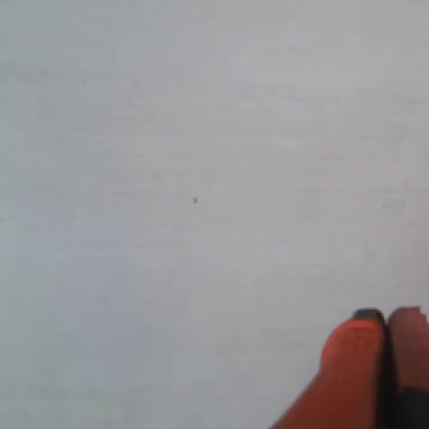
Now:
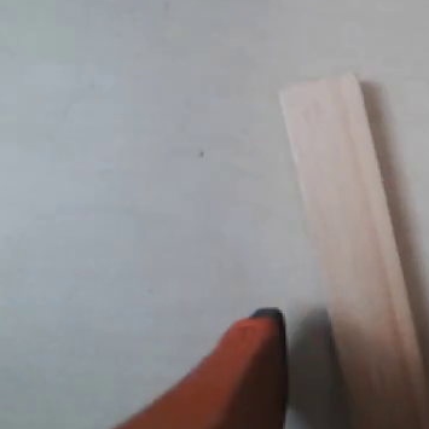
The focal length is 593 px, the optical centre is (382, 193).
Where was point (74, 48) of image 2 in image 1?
[363, 244]
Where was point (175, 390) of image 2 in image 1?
on the gripper
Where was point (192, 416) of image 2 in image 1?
on the gripper
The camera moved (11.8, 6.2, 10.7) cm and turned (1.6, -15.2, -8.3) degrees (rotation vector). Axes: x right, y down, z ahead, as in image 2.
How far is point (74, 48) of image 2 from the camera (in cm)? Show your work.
Match in image 1: (363, 244)
Lens distortion: small
Corrected for the turn = (363, 244) rotated by (-1.6, 15.2, 8.3) degrees = (514, 271)
Shift in x = 514 - 74 = 440 px
Pixels from centre = 514 - 382 = 132 px
Depth = (focal length * move right - pixels from centre * move ahead) / shift = (593 * 11.8 - 132 * 10.7) / 440 = (6997.4 - 1412.4) / 440 = 5585 / 440 = 12.7 cm
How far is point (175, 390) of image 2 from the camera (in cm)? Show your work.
Match in image 1: it moves with the camera, so can't triangulate
Estimated depth: about 8.4 cm
